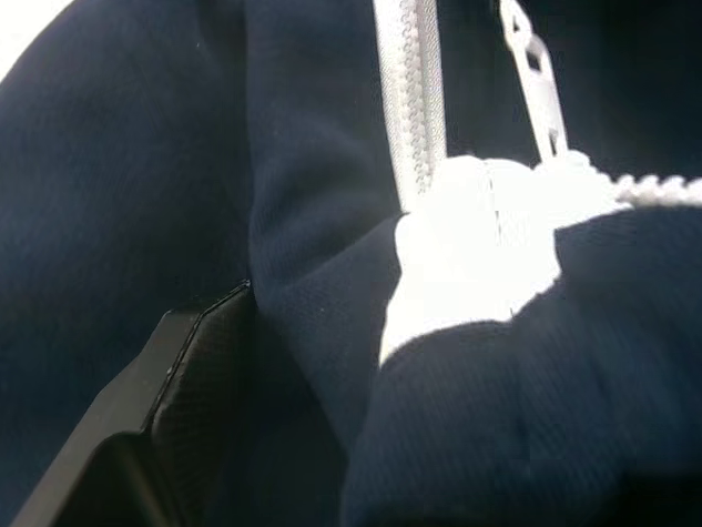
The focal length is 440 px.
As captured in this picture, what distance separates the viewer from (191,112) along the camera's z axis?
3.85 inches

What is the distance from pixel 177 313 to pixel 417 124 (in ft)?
0.213

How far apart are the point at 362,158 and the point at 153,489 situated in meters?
0.073

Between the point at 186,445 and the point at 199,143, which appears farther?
the point at 199,143

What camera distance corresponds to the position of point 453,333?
5.8 centimetres

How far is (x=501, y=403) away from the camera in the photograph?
0.052 meters

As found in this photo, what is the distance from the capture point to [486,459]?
0.163ft

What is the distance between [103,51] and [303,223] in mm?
58

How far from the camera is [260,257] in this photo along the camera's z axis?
0.091 meters

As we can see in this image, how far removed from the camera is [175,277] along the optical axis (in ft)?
0.308

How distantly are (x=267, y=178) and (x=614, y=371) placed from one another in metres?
0.071

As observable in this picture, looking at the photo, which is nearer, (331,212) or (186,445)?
(186,445)

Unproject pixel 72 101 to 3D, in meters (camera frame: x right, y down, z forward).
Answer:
(-0.057, -0.033, 0.089)

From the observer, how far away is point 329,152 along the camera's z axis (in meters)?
0.096

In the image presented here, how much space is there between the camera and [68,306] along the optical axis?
82 millimetres

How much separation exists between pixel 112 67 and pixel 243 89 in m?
0.027

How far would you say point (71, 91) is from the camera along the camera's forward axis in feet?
0.295

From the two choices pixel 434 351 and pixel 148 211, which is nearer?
pixel 434 351

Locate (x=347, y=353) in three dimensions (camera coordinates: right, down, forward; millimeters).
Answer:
(-1, 16, 78)

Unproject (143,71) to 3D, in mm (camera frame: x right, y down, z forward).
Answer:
(-45, -41, 94)
